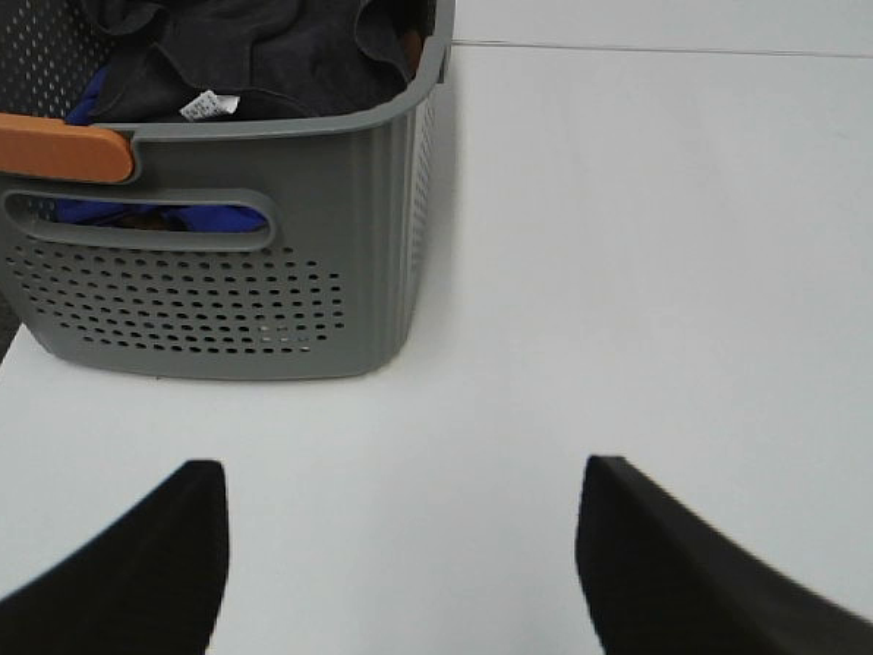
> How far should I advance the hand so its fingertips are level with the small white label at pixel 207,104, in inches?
15.1 inches
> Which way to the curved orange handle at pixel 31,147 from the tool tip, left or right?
left
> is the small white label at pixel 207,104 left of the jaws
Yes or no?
yes
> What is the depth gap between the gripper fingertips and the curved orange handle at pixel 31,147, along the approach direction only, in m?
0.197 meters
